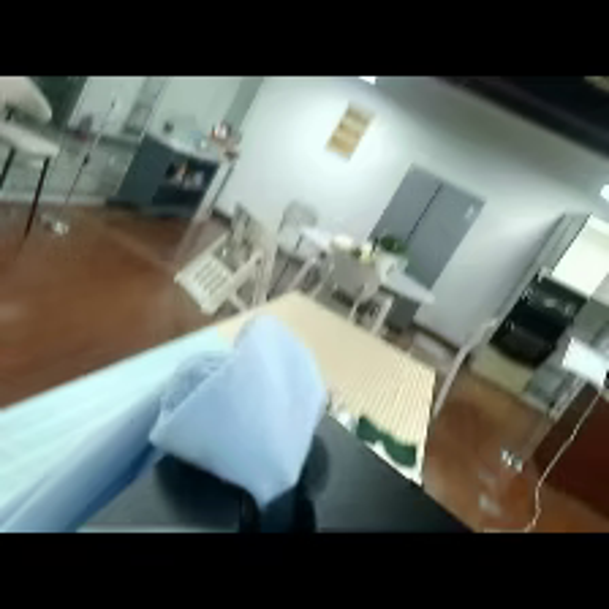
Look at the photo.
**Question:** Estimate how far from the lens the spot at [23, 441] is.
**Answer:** Maybe 1.085 metres.

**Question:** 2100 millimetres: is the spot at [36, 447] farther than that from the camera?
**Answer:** no

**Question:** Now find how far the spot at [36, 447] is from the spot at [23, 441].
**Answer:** approx 0.024 metres

